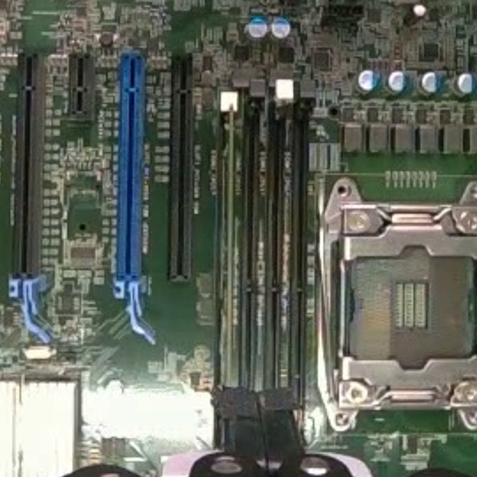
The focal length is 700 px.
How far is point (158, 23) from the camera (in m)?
0.290
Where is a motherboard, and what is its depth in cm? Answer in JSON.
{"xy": [154, 186], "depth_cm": 28.8}
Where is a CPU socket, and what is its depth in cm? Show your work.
Location: (412, 336)
Edges: (413, 203), (416, 409)
Size in the image = sqrt((416 - 413)^2 + (409 - 203)^2) = 206 px
Real size ≈ 8.5 cm
Depth = focal length * real size / size in the image = 700 * 8.5 / 206 = 28.9 cm
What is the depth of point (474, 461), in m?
0.289
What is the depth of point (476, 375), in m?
0.286
